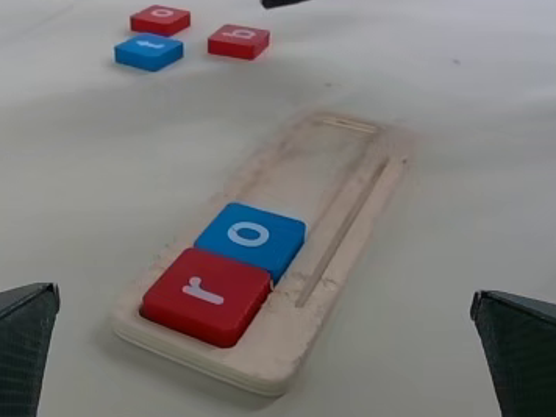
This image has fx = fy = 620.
z offset the point at (121,41) from the point at (522,299): 11 inches
the point at (220,403) distance from lens: 6 inches
farthest of the point at (133,377) and the point at (297,94): the point at (297,94)
the point at (260,88) range from camera: 13 inches
distance from camera to the point at (216,86): 13 inches
spatial distance the point at (133,377) to the point at (297,94): 8 inches
